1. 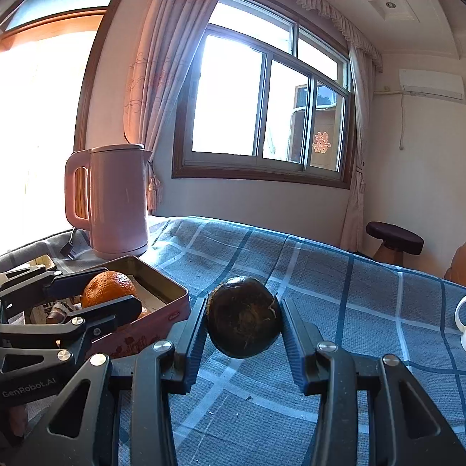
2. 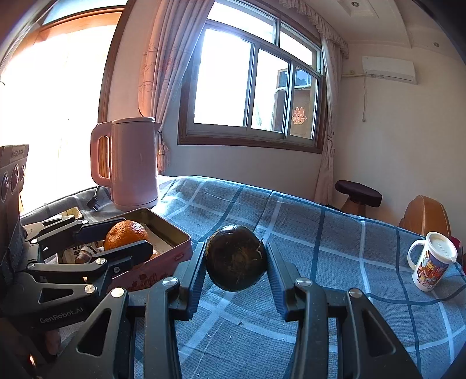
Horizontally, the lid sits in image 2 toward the left.
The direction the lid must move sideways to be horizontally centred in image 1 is right.
